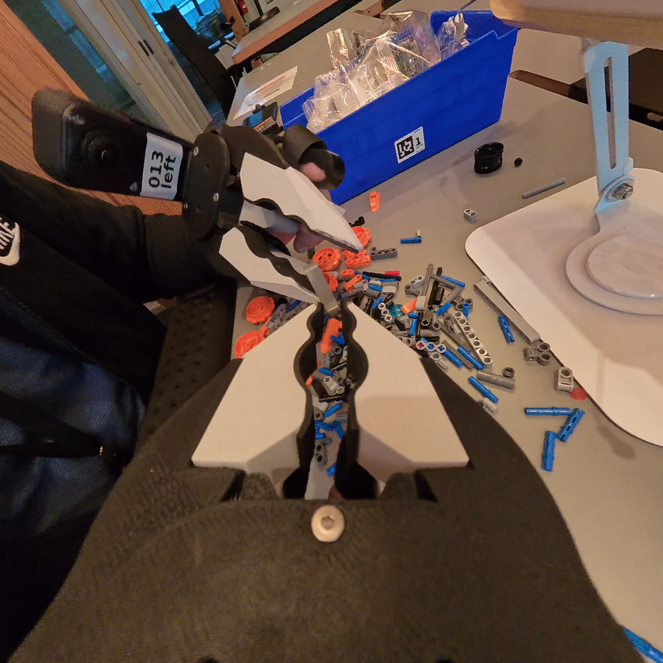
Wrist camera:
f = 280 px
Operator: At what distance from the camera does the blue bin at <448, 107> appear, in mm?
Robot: The blue bin at <448, 107> sits about 356 mm away.
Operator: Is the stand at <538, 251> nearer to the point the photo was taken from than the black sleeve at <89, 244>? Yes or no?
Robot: Yes
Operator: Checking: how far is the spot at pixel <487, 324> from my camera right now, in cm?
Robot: 23.3 cm, roughly.
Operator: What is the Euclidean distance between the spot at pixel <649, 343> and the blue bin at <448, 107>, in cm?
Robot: Around 34.7 cm, point to point.
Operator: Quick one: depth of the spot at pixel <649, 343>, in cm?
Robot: The spot at pixel <649, 343> sits about 18.1 cm away.
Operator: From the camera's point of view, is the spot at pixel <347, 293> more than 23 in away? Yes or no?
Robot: No
